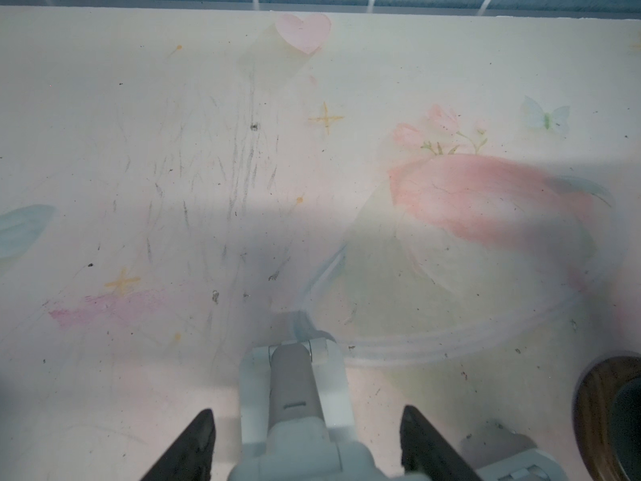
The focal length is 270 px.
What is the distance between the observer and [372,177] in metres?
0.22

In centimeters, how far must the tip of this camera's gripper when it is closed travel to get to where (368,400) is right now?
9.4

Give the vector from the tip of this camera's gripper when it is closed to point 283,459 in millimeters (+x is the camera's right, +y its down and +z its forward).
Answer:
(-5, 3, -14)

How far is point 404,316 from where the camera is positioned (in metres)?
0.19

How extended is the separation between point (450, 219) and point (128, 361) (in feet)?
0.81

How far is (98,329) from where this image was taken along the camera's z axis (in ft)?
0.55

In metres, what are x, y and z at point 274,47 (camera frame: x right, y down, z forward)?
(-0.043, -0.164, 0.260)

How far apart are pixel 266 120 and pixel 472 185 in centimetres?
17.7

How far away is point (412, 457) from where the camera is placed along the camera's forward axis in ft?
0.26

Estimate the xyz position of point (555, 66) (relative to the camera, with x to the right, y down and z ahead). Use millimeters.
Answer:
(219, -151, 279)

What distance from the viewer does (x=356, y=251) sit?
0.660 feet

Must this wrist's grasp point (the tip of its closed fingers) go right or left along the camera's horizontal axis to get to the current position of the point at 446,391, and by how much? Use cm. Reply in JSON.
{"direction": "right", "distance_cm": 8.8}

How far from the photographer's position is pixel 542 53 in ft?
0.93

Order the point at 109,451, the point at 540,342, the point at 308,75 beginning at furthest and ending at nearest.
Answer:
1. the point at 308,75
2. the point at 540,342
3. the point at 109,451

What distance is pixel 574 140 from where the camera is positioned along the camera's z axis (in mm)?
252

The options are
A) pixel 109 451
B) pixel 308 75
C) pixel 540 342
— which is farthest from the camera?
pixel 308 75

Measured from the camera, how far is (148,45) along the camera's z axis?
25.1cm

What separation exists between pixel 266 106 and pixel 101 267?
17.4 centimetres

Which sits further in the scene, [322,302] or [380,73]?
[380,73]

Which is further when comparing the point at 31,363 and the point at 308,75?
the point at 308,75

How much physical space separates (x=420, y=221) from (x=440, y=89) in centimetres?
12.5

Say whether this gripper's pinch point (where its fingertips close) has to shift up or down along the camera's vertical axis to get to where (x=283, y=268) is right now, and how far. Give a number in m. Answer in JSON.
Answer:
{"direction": "up", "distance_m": 0.039}

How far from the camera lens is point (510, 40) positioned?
11.27 inches

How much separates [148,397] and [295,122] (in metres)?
0.22

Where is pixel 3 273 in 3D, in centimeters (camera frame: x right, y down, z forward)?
(-22.1, 2.1, 17.4)

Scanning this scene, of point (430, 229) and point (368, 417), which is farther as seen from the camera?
point (430, 229)

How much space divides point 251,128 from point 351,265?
13.6 centimetres
